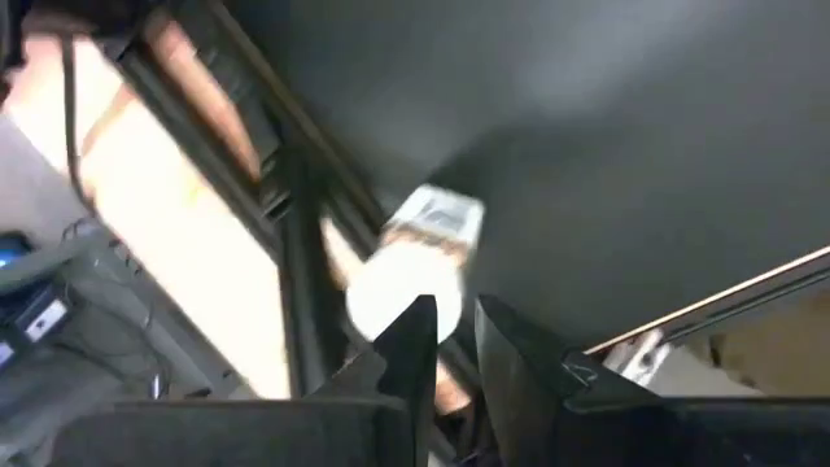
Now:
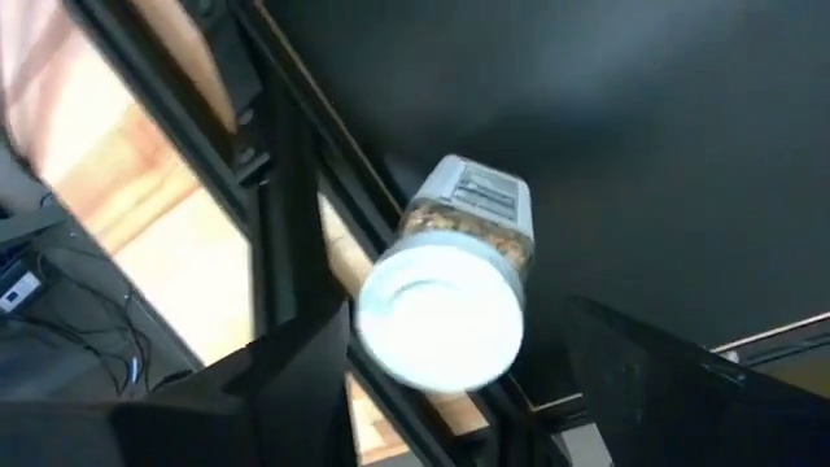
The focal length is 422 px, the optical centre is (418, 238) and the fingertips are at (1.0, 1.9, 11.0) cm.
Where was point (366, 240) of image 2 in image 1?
[355, 249]
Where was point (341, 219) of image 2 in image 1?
[337, 235]
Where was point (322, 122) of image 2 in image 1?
[325, 162]
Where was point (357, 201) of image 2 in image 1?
[349, 219]
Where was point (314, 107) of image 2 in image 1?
[318, 151]
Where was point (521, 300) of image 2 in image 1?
[462, 288]
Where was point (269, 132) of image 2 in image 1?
[286, 177]
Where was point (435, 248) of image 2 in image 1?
[400, 255]
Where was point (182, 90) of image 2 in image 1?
[215, 142]
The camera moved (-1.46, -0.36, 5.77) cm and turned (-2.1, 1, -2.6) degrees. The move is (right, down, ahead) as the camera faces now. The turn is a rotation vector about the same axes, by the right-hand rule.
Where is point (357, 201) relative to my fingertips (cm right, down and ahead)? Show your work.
Match in image 1: (349, 219)
Lens distortion: small, but the point shifts too little to triangulate reliably
Estimated depth ~ 20.7 cm
Right of the camera = (x - centre x) * depth / focal length = (357 - 418) * 20.7 / 422 = -3.0 cm
Down from the camera = (y - centre y) * depth / focal length = (201 - 238) * 20.7 / 422 = -1.8 cm
Offset = (right, down, depth) - fingertips = (-3.0, -1.8, 20.7) - (1.0, 1.9, 11.0) = (-4.0, -3.7, 9.7) cm
Between the fingers? no
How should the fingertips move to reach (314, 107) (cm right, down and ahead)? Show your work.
Match in image 1: (318, 151)
Lens distortion: small
With the camera's turn undone = (318, 151) rotated by (2.1, -1, 2.6) degrees = (314, 130)
Disparity in y = 130 - 107 = 23 px
Pixels from centre = 130 - 238 = -108 px
Depth = (focal length * move down - pixels from centre * move ahead) / disparity = (422 * (-0.36) - (-108) * 5.77) / 23 = (-151.92 - (-623.16)) / 23 = 471.24 / 23 = 20.5 cm
Right of the camera = (x - centre x) * depth / focal length = (314 - 418) * 20.5 / 422 = -5.1 cm
Down from the camera = (y - centre y) * depth / focal length = (107 - 238) * 20.5 / 422 = -6.4 cm
Offset = (right, down, depth) - fingertips = (-5.1, -6.4, 20.5) - (1.0, 1.9, 11.0) = (-6.1, -8.3, 9.5) cm
Between the fingers? no
